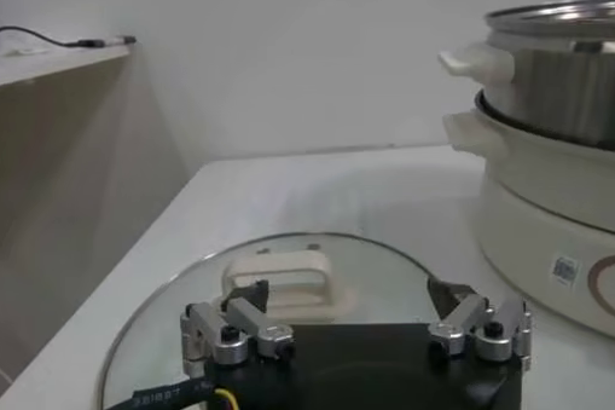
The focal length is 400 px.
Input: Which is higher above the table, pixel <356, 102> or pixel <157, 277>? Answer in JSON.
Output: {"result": "pixel <356, 102>"}
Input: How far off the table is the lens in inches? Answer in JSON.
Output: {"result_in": 9.6}
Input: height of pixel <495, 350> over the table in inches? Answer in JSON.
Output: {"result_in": 5.5}
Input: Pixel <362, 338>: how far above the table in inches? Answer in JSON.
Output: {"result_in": 5.4}
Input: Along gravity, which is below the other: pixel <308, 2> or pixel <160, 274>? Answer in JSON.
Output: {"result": "pixel <160, 274>"}
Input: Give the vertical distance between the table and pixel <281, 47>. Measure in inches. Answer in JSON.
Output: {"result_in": 7.1}
